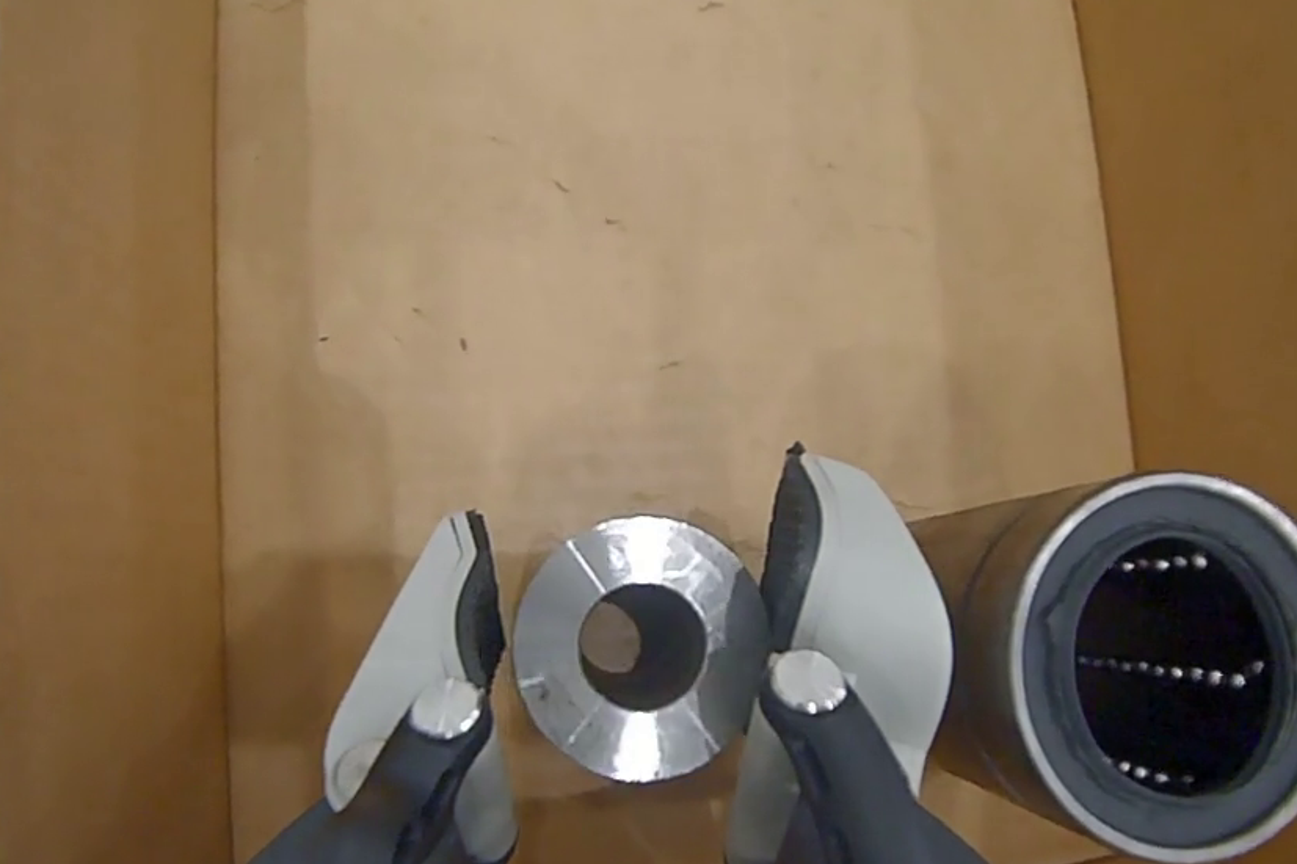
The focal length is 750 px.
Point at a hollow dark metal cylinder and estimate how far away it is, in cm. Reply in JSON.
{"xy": [1153, 648], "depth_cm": 11.9}
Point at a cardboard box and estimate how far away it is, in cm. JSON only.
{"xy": [538, 124], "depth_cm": 16.4}
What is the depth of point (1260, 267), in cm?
14.0
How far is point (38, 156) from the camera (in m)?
0.100
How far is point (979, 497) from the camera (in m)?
0.168
